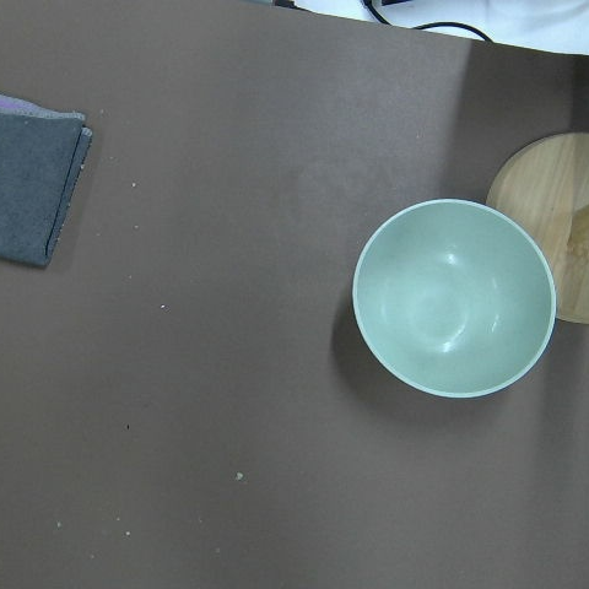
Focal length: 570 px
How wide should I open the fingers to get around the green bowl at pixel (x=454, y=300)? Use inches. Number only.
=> 5.3
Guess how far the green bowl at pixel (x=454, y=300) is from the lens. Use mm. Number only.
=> 423
